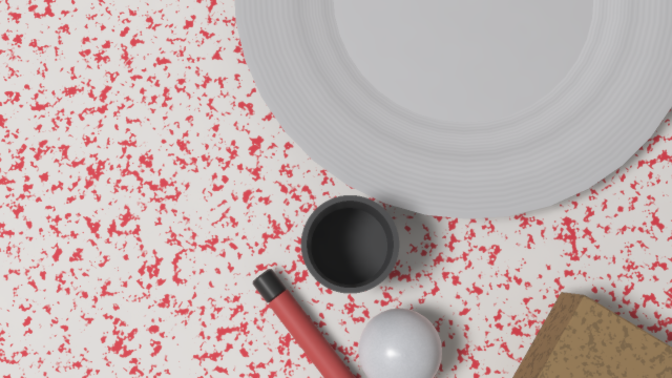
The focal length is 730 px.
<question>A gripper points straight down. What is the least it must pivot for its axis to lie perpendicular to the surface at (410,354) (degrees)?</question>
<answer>9</answer>
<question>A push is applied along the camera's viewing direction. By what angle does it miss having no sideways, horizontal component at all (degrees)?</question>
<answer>6</answer>
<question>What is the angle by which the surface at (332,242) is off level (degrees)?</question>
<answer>0</answer>
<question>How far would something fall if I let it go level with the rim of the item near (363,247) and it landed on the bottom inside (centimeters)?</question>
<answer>4.1</answer>
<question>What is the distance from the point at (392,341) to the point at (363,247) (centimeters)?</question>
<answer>5.7</answer>
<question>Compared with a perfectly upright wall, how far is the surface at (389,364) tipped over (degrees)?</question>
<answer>67</answer>
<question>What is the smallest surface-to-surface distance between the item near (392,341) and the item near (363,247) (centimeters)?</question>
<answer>1.3</answer>
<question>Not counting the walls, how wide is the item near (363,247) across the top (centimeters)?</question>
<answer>3.9</answer>
